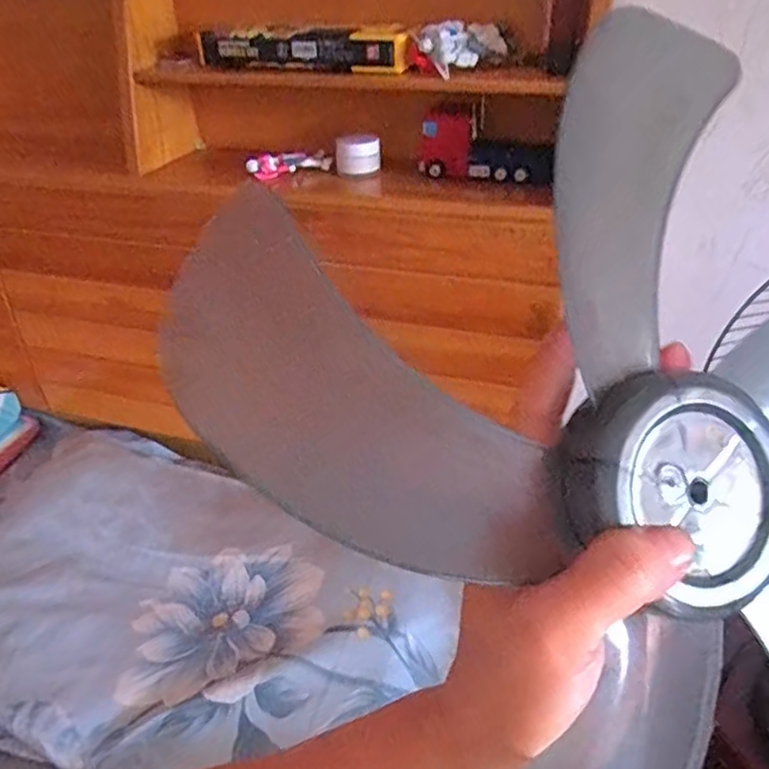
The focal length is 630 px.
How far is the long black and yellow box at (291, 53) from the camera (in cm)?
73.0
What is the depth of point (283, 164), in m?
0.778
